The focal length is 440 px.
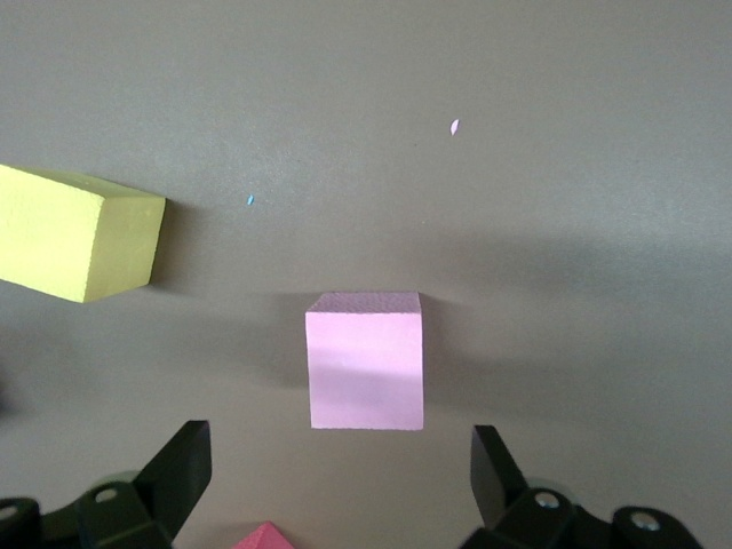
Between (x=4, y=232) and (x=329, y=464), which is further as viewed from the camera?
(x=329, y=464)

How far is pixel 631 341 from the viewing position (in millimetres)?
278

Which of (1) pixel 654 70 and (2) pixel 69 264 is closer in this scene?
(2) pixel 69 264

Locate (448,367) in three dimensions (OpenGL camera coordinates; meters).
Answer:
(0.052, -0.057, -0.289)

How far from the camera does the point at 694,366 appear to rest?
278 millimetres

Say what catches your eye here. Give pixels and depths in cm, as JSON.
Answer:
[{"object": "pink foam cube", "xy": [366, 360], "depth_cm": 23.0}]

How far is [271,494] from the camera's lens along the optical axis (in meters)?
0.31

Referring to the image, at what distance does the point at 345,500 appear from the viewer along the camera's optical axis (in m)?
0.31

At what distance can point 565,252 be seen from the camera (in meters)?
0.27

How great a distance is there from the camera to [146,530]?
0.09 metres

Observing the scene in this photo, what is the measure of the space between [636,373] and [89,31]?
1.327ft

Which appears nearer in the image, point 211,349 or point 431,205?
point 431,205

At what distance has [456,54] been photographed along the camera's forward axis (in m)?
0.26

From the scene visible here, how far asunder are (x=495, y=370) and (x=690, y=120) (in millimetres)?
187

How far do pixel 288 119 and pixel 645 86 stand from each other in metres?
0.21

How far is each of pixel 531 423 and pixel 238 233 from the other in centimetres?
22.8

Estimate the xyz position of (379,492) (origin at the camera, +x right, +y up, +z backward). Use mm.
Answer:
(7, -147, -304)

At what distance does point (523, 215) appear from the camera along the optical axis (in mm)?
271
